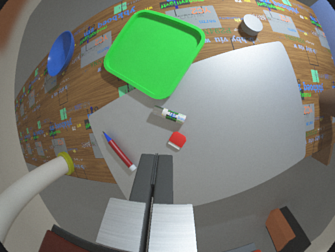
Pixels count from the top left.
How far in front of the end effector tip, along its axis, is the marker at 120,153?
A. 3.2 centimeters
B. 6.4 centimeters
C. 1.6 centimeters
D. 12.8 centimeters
D

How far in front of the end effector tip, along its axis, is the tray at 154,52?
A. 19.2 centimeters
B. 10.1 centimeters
A

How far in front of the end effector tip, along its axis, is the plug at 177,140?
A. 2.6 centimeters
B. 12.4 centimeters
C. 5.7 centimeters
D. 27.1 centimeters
B

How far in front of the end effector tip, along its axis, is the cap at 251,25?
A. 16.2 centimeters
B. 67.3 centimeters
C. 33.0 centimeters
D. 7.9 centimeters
A

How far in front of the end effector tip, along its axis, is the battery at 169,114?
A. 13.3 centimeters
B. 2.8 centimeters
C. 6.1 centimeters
A

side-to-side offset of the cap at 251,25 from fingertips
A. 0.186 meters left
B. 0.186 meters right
B

